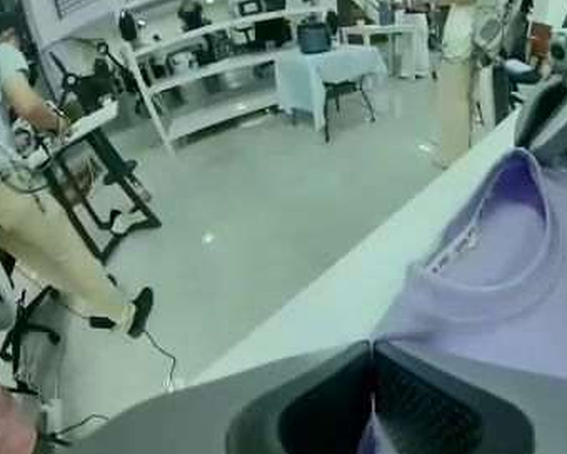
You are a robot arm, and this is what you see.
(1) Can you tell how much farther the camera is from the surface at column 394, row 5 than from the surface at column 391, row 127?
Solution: I'd say 1.2 feet.
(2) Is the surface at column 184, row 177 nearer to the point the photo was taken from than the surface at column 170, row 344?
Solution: no
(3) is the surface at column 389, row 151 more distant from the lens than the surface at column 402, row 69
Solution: no
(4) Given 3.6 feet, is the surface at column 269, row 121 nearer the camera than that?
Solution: no
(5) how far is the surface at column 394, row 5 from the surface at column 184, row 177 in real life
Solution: They're about 10.3 feet apart.
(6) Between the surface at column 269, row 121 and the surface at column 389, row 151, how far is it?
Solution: Estimated: 4.5 feet.
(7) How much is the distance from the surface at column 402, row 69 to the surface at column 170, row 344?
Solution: I'd say 12.9 feet.
